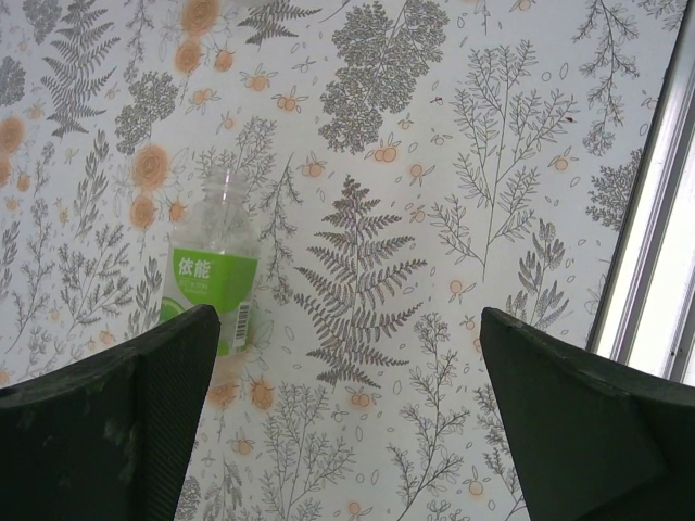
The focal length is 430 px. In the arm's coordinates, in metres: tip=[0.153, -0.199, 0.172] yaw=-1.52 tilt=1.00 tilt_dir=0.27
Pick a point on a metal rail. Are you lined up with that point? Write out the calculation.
Metal rail: at (641, 217)
Going straight down, the gripper lands at: (421, 307)
Gap right in the image ≈ 0.139 m
Gap up in the image ≈ 0.058 m
Image right, in the arm's axes = (cos(yaw), sin(yaw)) = (cos(-1.52), sin(-1.52)) = (0.051, -0.999)
Image up, in the arm's axes = (-sin(yaw), cos(yaw)) = (0.999, 0.051)
Move = gap right · image right + gap up · image up = 0.139 · (0.051, -0.999) + 0.058 · (0.999, 0.051) = (0.065, -0.136) m
Target = tip + move = (0.153, -0.199) + (0.065, -0.136) = (0.218, -0.335) m
Distance to move = √(0.065² + (-0.136)²) = 0.151 m
Lined up (within 0.02 m)? 0.151 ≥ 0.02, so no
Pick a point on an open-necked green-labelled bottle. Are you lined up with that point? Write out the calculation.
Open-necked green-labelled bottle: at (213, 276)
Going straight down, the gripper lands at: (421, 307)
Gap right in the image ≈ -0.135 m
Gap up in the image ≈ 0.021 m
Image right, in the arm's axes = (cos(yaw), sin(yaw)) = (cos(-1.52), sin(-1.52)) = (0.051, -0.999)
Image up, in the arm's axes = (-sin(yaw), cos(yaw)) = (0.999, 0.051)
Move = gap right · image right + gap up · image up = -0.135 · (0.051, -0.999) + 0.021 · (0.999, 0.051) = (0.014, 0.136) m
Target = tip + move = (0.153, -0.199) + (0.014, 0.136) = (0.167, -0.063) m
Distance to move = √(0.014² + 0.136²) = 0.137 m
Lined up (within 0.02 m)? 0.137 ≥ 0.02, so no
